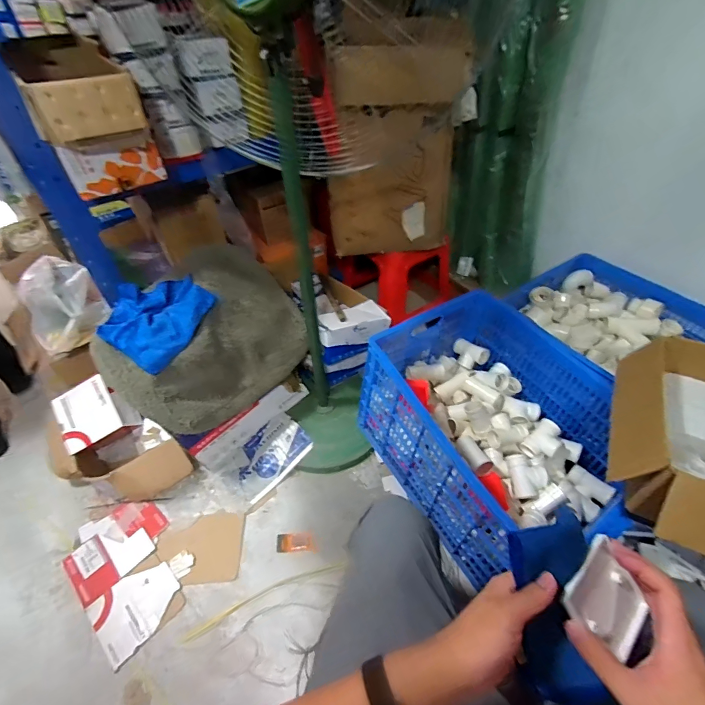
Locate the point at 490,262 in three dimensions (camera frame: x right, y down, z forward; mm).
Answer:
(521, -340, 1468)

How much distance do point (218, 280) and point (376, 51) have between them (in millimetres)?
685

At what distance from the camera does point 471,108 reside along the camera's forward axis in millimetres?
966

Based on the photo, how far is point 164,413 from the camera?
1.009 metres

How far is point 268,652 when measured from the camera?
93.2 centimetres

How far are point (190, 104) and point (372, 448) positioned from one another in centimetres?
109.2

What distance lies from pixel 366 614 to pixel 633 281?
1.355 meters

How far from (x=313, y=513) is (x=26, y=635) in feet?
2.454

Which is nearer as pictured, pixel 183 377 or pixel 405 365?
pixel 183 377

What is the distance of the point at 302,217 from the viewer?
84.5cm

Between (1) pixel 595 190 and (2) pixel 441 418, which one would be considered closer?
(2) pixel 441 418

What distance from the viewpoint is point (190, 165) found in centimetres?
109.0

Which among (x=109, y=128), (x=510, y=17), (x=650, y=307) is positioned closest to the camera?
(x=109, y=128)

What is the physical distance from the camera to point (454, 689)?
0.308 meters

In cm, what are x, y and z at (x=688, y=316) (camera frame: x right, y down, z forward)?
(103.5, -11.2, 119.5)

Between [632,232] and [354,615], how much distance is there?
1.347 meters

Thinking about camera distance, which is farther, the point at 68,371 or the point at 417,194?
the point at 68,371

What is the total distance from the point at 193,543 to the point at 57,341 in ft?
2.380

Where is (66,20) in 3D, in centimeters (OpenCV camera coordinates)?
(-103.7, -120.1, 140.3)

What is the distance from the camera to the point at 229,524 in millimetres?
1146

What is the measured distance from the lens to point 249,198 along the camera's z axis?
4.380ft

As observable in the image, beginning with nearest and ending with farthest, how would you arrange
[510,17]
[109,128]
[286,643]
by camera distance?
[109,128], [286,643], [510,17]

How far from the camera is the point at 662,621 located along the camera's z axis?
32.0cm
